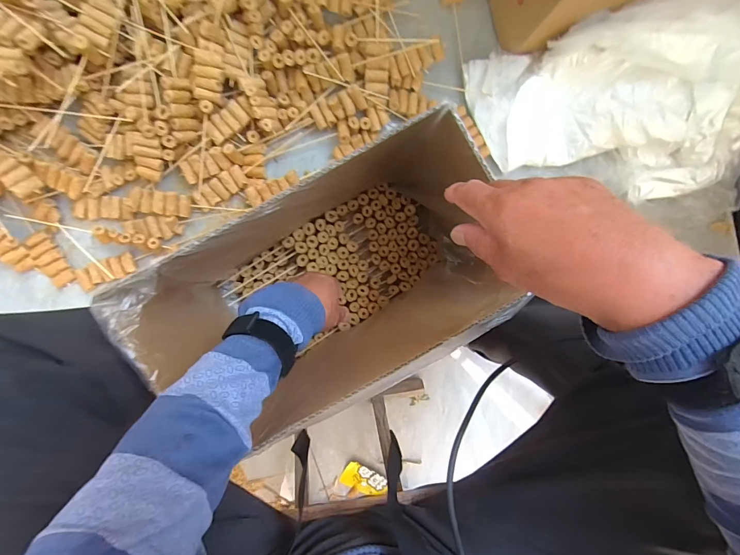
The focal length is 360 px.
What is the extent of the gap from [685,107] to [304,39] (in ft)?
2.009

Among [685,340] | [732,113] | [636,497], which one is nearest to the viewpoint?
[685,340]

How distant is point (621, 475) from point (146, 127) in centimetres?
70.2

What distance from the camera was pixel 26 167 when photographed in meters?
0.548

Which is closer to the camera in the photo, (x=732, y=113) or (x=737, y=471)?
(x=737, y=471)

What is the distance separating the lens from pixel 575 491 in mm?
286

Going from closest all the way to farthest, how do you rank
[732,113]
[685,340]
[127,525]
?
[685,340] → [127,525] → [732,113]

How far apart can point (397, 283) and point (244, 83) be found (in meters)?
0.396

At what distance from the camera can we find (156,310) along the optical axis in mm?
380

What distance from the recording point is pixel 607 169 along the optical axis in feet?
2.081

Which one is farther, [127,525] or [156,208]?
[156,208]

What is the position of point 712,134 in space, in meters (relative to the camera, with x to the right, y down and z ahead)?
(0.547, -0.229, 0.579)

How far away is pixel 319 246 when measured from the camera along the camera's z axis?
588 millimetres

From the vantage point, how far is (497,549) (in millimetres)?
295

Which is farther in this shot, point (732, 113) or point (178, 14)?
point (732, 113)

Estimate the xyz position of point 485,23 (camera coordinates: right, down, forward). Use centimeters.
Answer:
(19.9, -43.6, 62.3)

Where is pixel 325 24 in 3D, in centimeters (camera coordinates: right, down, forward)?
(-7.2, -40.8, 58.5)

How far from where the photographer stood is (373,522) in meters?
0.325

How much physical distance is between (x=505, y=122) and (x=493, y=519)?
1.899ft

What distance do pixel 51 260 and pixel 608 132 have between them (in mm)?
963

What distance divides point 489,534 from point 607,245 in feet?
0.841

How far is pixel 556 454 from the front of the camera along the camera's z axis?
30.0cm

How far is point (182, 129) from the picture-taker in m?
0.580
